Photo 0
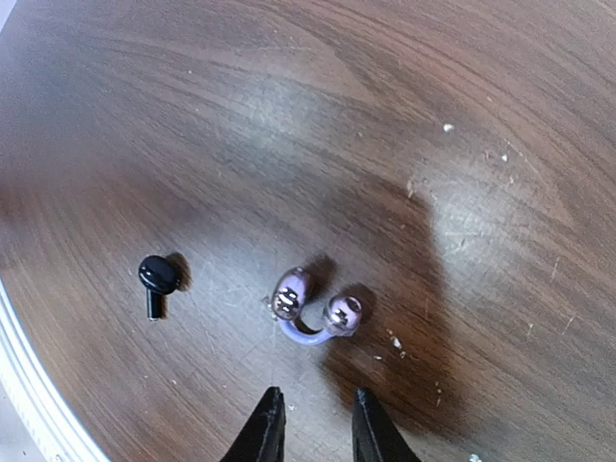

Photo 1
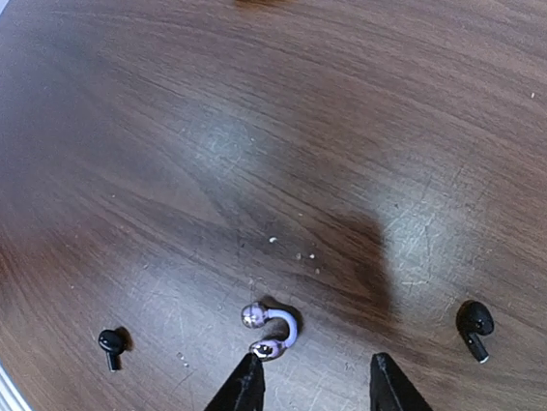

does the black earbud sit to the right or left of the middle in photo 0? left
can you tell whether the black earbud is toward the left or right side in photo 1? right
